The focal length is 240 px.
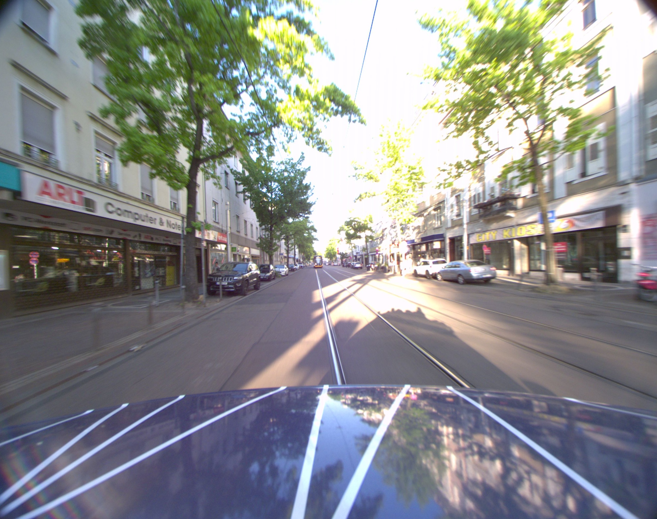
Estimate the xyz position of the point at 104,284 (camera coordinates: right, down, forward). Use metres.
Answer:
(-9.66, 1.08, 10.22)

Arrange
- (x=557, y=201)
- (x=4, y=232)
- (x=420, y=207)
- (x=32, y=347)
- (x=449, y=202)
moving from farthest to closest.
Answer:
(x=420, y=207)
(x=449, y=202)
(x=557, y=201)
(x=4, y=232)
(x=32, y=347)

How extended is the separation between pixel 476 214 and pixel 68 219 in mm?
25148

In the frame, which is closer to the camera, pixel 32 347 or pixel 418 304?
pixel 32 347

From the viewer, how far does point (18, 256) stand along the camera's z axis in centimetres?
734

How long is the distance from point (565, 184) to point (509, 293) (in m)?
7.80

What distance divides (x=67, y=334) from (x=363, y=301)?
901 centimetres

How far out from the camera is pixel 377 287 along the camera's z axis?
14779 mm

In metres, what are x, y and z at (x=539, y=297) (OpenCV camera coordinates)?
(8.53, 1.56, 9.77)

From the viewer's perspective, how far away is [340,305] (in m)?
9.23

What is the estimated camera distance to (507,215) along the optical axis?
16.6 meters

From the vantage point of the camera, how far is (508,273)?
56.5ft

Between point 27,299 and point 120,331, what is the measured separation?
417 centimetres

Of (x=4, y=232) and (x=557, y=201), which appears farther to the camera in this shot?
(x=557, y=201)

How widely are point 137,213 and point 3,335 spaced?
5.56 metres

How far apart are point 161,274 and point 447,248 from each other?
987 inches

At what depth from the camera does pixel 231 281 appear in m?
11.7

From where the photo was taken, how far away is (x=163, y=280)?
14815 mm

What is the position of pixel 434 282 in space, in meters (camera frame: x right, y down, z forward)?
(7.92, 1.69, 17.94)

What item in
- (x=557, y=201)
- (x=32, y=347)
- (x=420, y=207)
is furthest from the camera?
(x=420, y=207)

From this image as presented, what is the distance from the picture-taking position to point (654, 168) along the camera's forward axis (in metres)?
10.1

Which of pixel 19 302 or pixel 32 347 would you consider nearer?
pixel 32 347

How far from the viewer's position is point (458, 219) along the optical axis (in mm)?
23561
